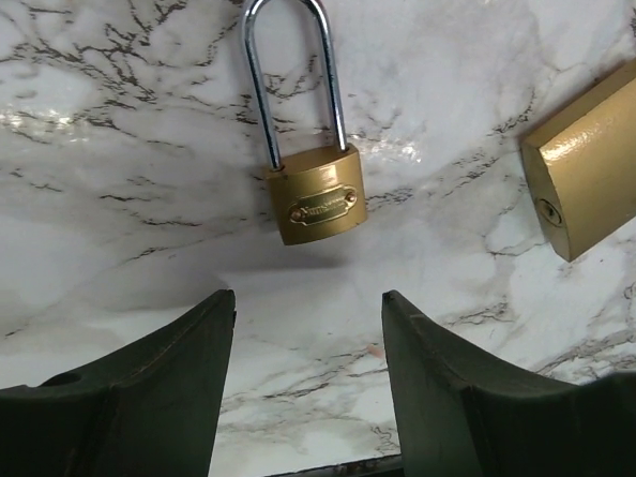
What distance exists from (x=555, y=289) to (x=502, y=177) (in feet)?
0.28

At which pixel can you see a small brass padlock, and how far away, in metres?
(312, 203), 0.130 metres

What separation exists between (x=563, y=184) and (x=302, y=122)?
0.10 meters

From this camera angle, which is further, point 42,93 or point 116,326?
point 116,326

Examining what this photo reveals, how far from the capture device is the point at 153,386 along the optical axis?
80 mm

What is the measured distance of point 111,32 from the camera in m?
0.10

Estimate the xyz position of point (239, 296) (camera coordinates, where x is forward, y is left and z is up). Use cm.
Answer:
(15.7, 2.9, -2.2)

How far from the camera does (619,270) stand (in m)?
0.22

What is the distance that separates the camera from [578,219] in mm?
160

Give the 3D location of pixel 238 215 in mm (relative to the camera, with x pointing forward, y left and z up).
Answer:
(139, 26, 7)

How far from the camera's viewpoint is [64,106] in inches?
4.29

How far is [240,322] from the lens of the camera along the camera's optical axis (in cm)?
16.3

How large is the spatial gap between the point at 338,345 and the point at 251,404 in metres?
0.05

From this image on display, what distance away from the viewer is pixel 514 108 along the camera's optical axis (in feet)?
0.48

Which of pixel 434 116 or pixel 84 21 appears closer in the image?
pixel 84 21

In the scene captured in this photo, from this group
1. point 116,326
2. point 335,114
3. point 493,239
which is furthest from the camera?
point 493,239

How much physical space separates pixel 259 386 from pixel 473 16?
0.16 m

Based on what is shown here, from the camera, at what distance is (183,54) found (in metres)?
0.11
